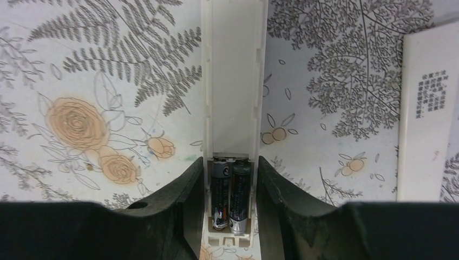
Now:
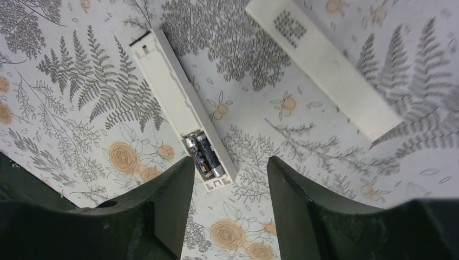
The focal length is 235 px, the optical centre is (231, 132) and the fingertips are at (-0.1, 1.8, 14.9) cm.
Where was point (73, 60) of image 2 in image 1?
out of view
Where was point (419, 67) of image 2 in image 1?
out of view
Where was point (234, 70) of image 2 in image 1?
[327, 99]
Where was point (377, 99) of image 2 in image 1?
[435, 199]
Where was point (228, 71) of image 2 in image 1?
[319, 96]
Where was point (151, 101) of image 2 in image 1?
[178, 70]
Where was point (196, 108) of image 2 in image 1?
[261, 125]
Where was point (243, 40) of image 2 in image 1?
[366, 71]
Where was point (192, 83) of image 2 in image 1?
[263, 82]
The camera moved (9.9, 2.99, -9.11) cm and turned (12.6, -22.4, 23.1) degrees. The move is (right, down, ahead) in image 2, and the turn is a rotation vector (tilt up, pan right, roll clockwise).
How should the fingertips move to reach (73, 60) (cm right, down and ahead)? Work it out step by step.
Same point in image 1: out of view, so can't triangulate
Estimated depth ≈ 24.3 cm
Right of the camera ≈ -16.6 cm
Down from the camera ≈ -7.6 cm
Offset = (right, down, depth) - fingertips = (-16.6, -7.6, 24.3) - (-0.1, 1.8, 14.9) = (-16.5, -9.4, 9.4) cm
Is that point where the fingertips would close? no
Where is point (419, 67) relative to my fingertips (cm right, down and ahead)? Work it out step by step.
Same point in image 1: out of view, so can't triangulate
Estimated depth ≈ 17.2 cm
Right of the camera ≈ 14.0 cm
Down from the camera ≈ -4.8 cm
Offset = (right, down, depth) - fingertips = (14.0, -4.8, 17.2) - (-0.1, 1.8, 14.9) = (14.1, -6.6, 2.3) cm
Is that point where the fingertips would close? no
